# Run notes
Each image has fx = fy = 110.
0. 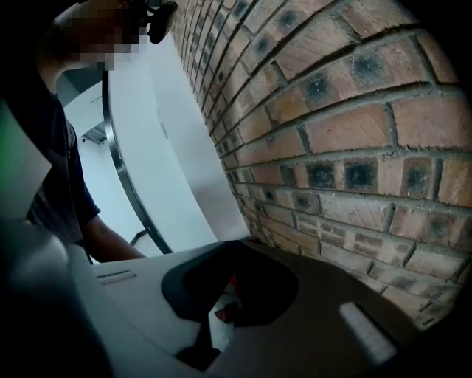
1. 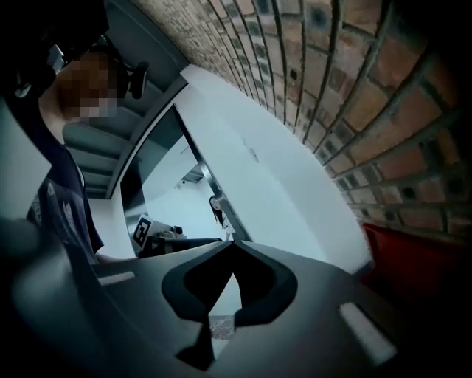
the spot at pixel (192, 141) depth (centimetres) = 88.6
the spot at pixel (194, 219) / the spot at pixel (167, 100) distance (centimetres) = 294.1
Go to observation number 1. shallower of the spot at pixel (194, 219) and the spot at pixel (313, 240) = spot at pixel (313, 240)
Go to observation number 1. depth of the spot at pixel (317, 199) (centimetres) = 39.4
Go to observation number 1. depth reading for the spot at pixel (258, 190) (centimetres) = 63.8
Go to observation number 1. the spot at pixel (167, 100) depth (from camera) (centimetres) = 119.3
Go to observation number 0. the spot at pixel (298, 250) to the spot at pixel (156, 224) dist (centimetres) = 73.4
